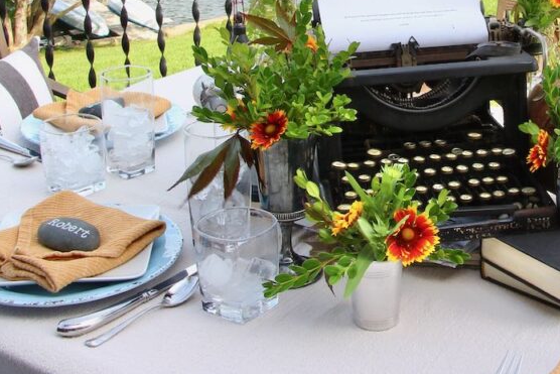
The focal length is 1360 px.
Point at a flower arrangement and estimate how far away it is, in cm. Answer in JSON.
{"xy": [370, 230], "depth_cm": 137.5}
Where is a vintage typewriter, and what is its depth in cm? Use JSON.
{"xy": [443, 132], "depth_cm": 174.2}
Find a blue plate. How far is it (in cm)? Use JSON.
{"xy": [170, 116], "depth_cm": 211.2}
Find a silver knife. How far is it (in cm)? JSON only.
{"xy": [119, 307], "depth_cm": 144.4}
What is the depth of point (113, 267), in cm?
152.8
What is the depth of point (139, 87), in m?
1.92
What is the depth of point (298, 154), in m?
1.61
